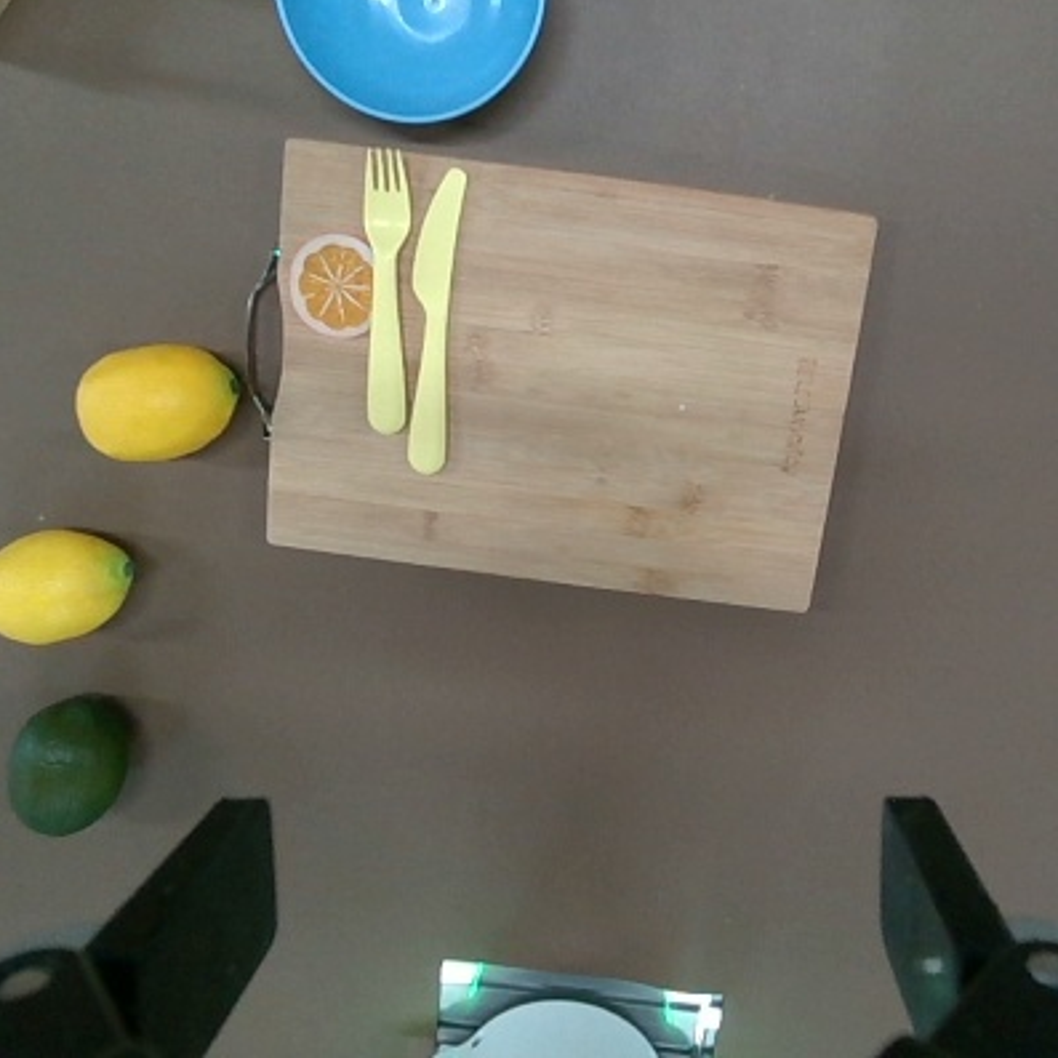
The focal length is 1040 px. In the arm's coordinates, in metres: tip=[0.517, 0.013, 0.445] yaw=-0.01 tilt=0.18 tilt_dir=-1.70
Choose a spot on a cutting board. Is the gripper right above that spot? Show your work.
Cutting board: at (651, 339)
Spot straight below the gripper: (642, 334)
Gap right in the image ≈ 0.005 m
Gap up in the image ≈ -0.003 m
Image right, in the arm's axes = (cos(yaw), sin(yaw)) = (cos(-0.01), sin(-0.01)) = (1.000, -0.010)
Image up, in the arm's axes = (-sin(yaw), cos(yaw)) = (0.010, 1.000)
Move = gap right × image right + gap up × image up = 0.005 × (1.000, -0.010) + (-0.003) × (0.010, 1.000) = (0.005, -0.003) m
Target = tip + move = (0.517, 0.013) + (0.005, -0.003) = (0.522, 0.010) m
Distance to move = √(0.005² + (-0.003)²) = 0.006 m
Lined up (within 0.02 m)? 0.006 < 0.02, so yes
